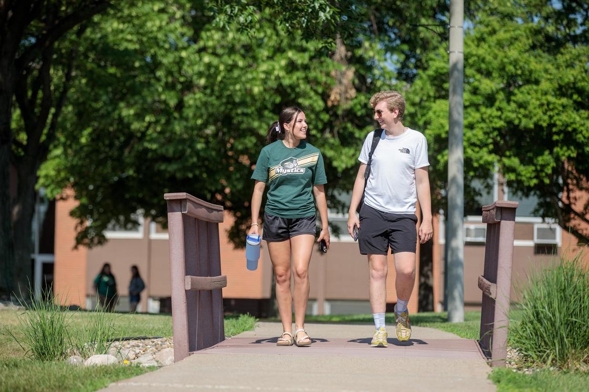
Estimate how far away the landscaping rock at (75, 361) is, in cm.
1189.8
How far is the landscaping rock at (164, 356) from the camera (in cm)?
1351.6
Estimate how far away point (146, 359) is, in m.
13.19
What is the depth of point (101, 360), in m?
11.84
